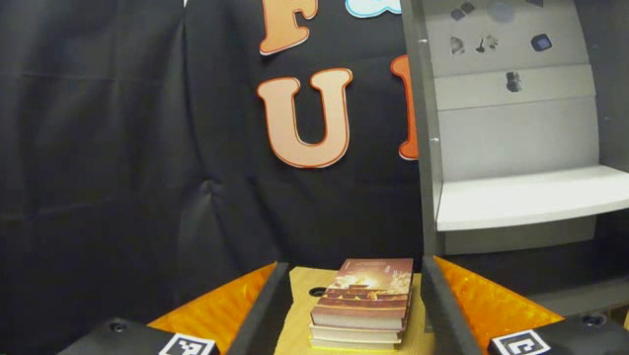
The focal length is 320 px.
- what is distance of pixel (136,56) to the camera
[A] 1.49 m [B] 0.83 m
- [B] 0.83 m
- Depth ordering question: pixel (151,68) in front of the tall grey cabinet near (512,58) relative to the camera?
[A] No [B] Yes
- [A] No
- depth from camera for pixel (186,250)
[A] 0.50 m [B] 0.97 m [C] 1.87 m [D] 3.61 m
- [B] 0.97 m
- how far away is pixel (316,26) from the camera in this shot
[A] 0.86 m [B] 0.60 m
- [A] 0.86 m
- Any idea how far the tall grey cabinet near (512,58) is from pixel (431,144)?
[A] 1.19 m [B] 0.37 m [C] 0.80 m [D] 0.54 m
- [B] 0.37 m
- how far is it pixel (186,250) to pixel (125,52)
[A] 0.74 m [B] 1.17 m
- [A] 0.74 m
